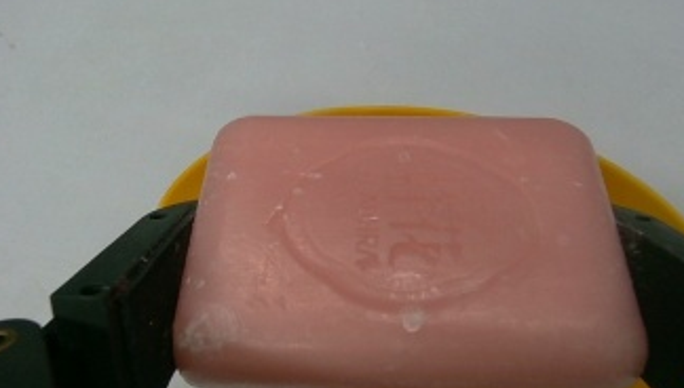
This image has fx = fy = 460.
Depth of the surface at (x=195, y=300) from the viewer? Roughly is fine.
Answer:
7 cm
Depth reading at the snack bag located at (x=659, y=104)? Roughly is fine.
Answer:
no snack bag in view
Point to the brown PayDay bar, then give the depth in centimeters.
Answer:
not found
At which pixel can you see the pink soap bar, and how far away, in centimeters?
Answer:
(x=414, y=258), 7 cm
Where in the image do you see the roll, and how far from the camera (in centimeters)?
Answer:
not in view
